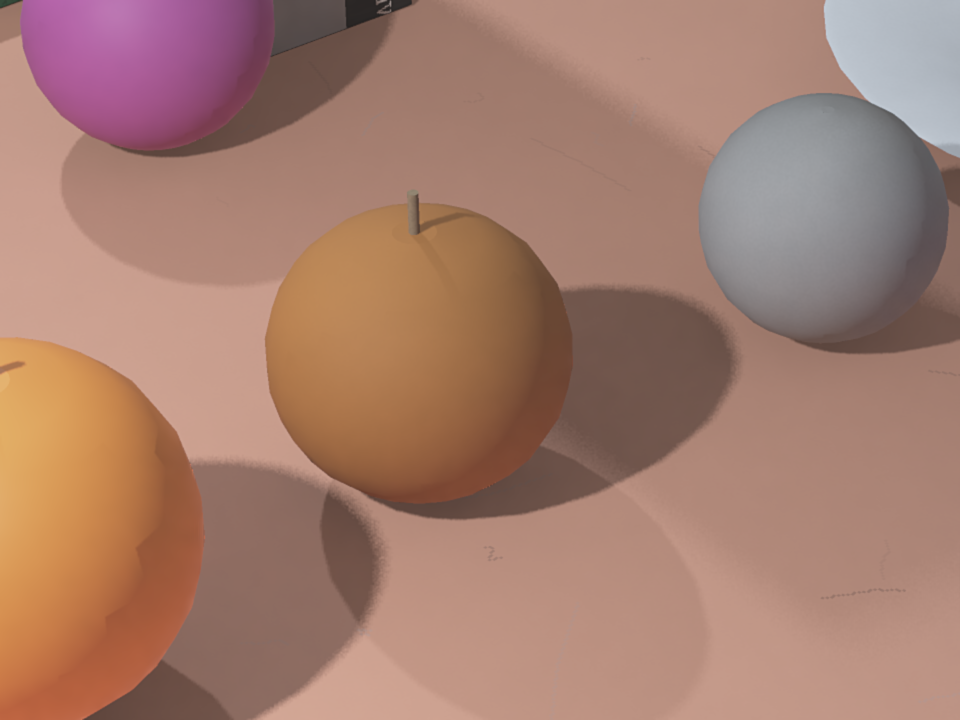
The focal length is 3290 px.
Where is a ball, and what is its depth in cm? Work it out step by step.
Position in the image: (823, 218)
Endpoints: (699, 218), (948, 218)
Size in pixels = 948 - 699 = 249 px
Actual size ≈ 5.8 cm
Distance = focal length * actual size / size in pixels = 3290 * 5.8 / 249 = 76.6 cm
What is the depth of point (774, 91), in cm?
89.6
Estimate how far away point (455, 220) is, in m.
0.73
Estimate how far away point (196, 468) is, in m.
0.76
